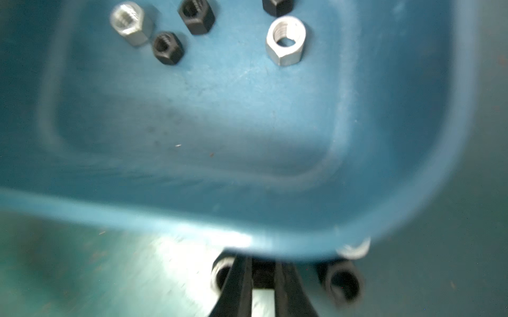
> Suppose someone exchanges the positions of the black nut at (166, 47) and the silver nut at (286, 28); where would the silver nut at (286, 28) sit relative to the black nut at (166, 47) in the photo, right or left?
Left
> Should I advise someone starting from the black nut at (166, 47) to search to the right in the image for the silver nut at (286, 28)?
Yes
